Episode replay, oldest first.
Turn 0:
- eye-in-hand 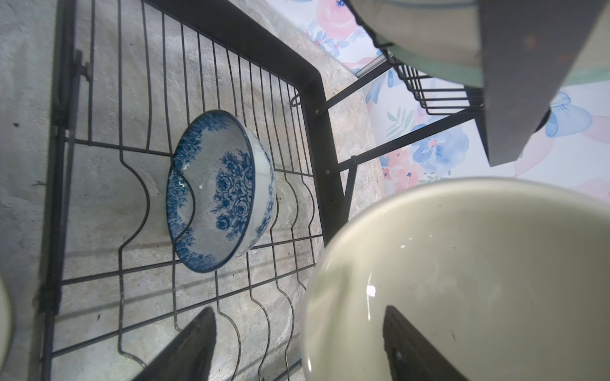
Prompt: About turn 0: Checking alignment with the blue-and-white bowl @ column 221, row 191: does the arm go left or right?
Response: left

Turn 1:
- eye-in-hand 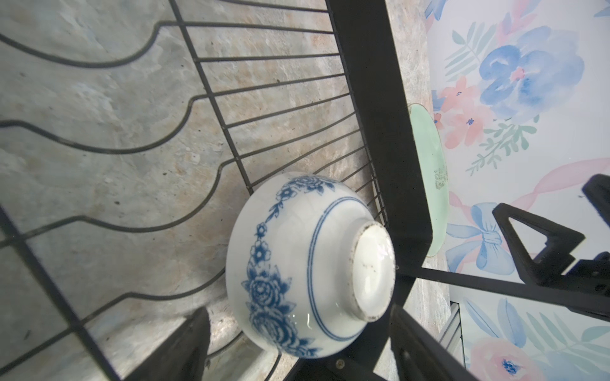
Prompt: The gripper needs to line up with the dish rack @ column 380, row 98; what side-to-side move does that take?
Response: right 8.0 centimetres

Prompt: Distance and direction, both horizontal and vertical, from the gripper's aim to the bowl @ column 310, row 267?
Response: right 0.5 centimetres and up 1.8 centimetres

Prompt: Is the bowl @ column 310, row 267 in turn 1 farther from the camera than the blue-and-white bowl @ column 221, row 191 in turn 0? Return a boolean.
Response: false

